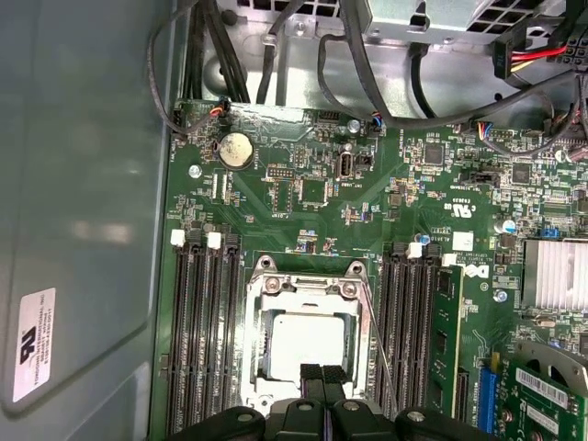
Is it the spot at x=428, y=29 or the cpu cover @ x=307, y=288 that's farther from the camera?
The cpu cover @ x=307, y=288
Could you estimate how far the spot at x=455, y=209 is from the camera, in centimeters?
22.7 cm
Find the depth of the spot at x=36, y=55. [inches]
3.9 in
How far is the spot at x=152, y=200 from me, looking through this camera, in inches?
8.0 in
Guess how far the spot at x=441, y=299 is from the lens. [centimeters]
21.1 cm
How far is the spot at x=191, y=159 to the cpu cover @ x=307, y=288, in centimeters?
10.4 cm
